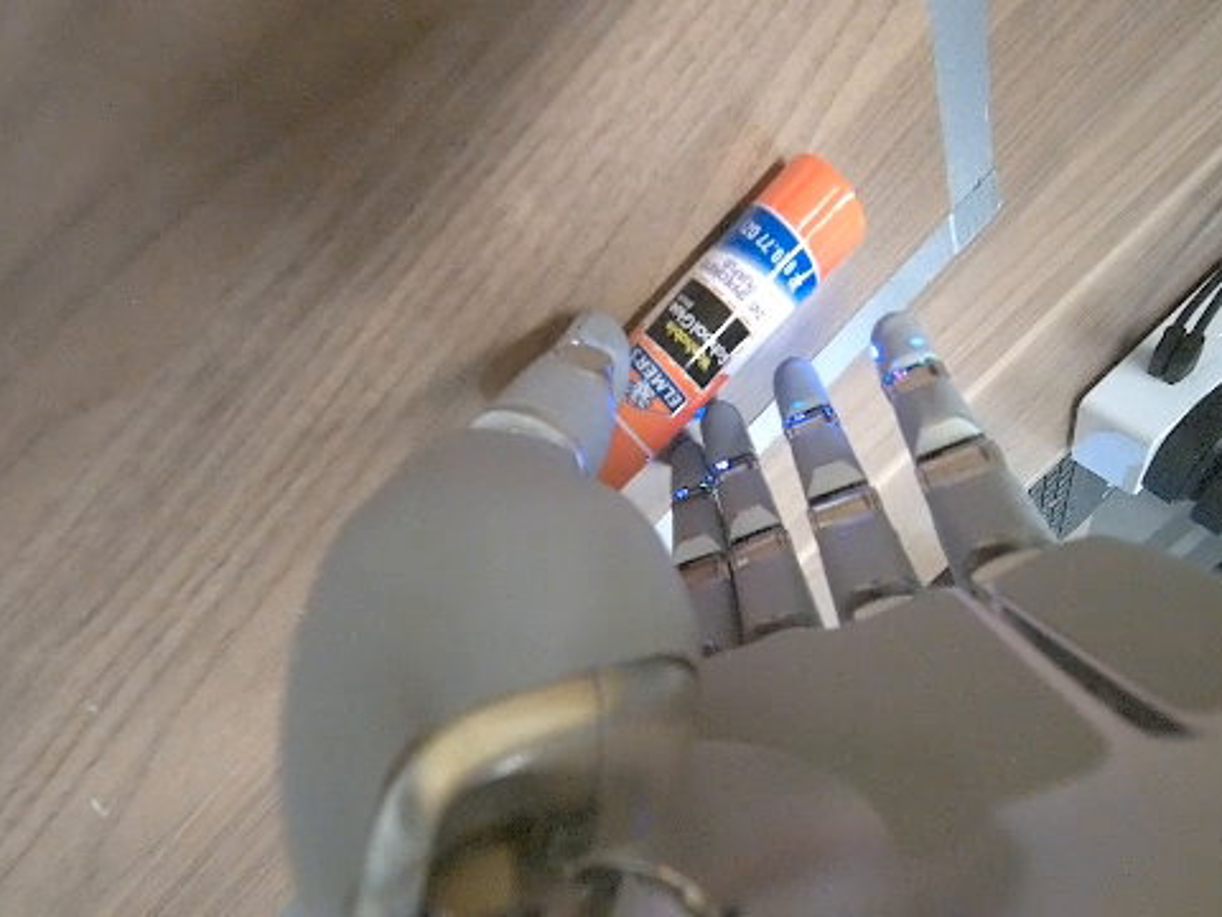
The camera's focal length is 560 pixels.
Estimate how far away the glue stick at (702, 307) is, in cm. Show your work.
True span ~ 2.8 cm
Opposite edges: (671, 278), (751, 353)
Apparent span = sqrt((751 - 671)**2 + (353 - 278)**2) = 110 px
Distance from the camera = focal length * true span / apparent span = 560 * 2.8 / 110 = 14.3 cm
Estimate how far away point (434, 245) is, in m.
0.124
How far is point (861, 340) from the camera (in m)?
0.214
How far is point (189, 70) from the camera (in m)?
0.092
